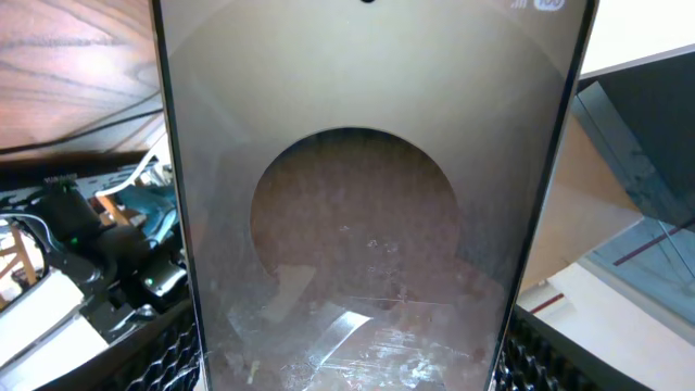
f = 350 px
* **real distance the point at <248, 83> to the point at <433, 312>:** 7.2 cm
* **the point at <414, 344> depth estimate:** 9.7 cm
* **farthest of the point at <628, 20> and the point at <129, 278>:** the point at <628, 20>
* **farther from viewpoint the point at <29, 285> vs the point at <433, 312>:** the point at <29, 285>
